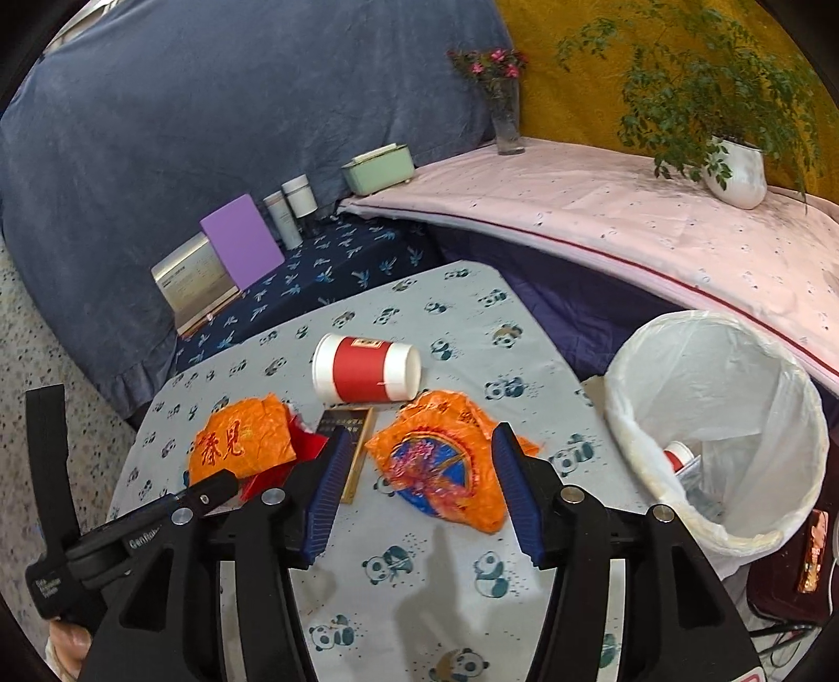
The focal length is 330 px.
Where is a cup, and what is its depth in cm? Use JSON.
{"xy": [367, 375], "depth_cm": 27.9}
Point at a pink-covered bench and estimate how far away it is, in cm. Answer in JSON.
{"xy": [630, 221], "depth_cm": 38.8}
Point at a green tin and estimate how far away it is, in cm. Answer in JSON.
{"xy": [378, 168], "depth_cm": 80.8}
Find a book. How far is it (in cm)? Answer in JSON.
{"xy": [194, 281], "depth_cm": 77.4}
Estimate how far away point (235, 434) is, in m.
0.238
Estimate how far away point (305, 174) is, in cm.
85.5
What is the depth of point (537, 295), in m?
0.711
